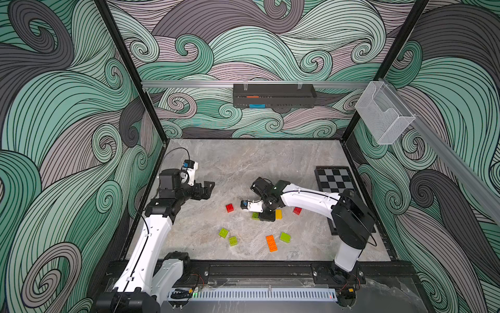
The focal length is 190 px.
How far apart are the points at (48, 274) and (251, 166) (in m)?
0.863
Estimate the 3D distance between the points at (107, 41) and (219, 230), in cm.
92.5
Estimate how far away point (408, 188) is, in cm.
79.6
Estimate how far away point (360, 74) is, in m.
0.948
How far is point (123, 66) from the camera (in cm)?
87.4
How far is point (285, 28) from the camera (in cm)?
79.9
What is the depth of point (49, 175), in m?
0.541
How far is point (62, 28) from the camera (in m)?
0.582
